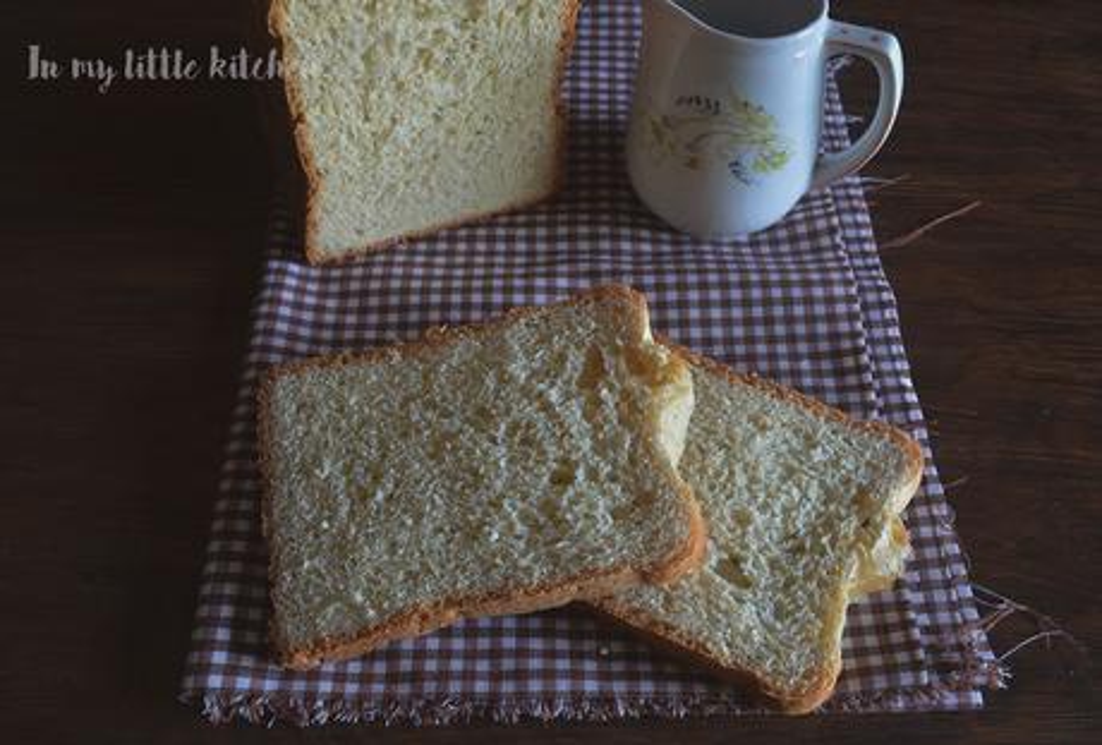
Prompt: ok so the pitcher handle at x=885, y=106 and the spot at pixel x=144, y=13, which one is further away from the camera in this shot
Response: The spot at pixel x=144, y=13

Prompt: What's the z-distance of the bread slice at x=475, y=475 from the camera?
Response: About 553 mm

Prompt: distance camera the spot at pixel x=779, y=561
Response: About 547 mm

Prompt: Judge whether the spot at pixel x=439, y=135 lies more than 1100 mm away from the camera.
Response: No

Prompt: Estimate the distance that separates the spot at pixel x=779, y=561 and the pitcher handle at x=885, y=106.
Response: About 172 mm

